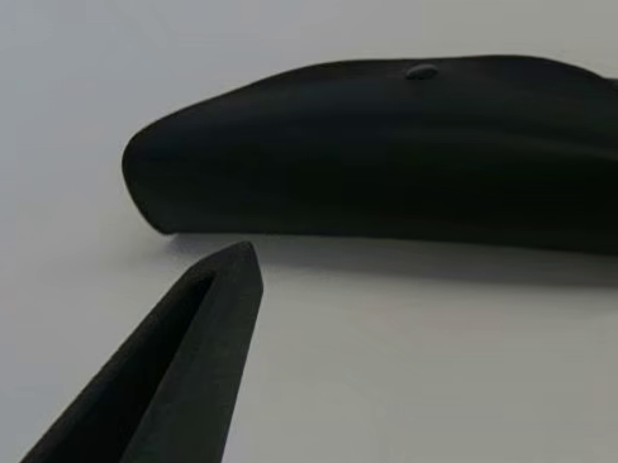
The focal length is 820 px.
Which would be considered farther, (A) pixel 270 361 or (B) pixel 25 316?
(B) pixel 25 316

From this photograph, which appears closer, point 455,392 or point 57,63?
point 455,392

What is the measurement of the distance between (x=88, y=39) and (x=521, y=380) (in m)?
0.306

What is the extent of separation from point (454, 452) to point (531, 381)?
0.092ft

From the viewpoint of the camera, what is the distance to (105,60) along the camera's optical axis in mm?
418

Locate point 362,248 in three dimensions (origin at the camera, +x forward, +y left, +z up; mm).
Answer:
(268, -18, -6)

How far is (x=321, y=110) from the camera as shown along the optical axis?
25.9 centimetres

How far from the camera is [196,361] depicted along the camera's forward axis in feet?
0.330

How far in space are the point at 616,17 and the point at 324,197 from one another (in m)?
0.144

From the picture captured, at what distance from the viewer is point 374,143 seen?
24.2 cm

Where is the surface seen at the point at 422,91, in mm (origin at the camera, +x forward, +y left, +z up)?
(251, -35, 42)

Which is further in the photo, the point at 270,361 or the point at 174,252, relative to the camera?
the point at 174,252

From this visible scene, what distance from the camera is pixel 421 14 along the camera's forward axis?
1.157ft

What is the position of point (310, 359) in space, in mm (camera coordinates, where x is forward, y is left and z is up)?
(243, -1, -38)

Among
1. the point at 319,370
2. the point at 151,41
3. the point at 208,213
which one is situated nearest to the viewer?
the point at 319,370

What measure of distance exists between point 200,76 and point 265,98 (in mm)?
112

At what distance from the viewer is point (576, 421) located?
0.639ft

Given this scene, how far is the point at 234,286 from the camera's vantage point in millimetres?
117

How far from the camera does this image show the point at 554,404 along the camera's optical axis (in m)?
0.201

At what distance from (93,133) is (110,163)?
0.027m

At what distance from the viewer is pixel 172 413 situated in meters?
0.092

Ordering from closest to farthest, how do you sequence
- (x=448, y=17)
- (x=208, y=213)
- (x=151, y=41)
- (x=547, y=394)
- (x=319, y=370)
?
(x=547, y=394)
(x=319, y=370)
(x=208, y=213)
(x=448, y=17)
(x=151, y=41)

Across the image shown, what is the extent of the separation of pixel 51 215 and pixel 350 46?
13.4 centimetres
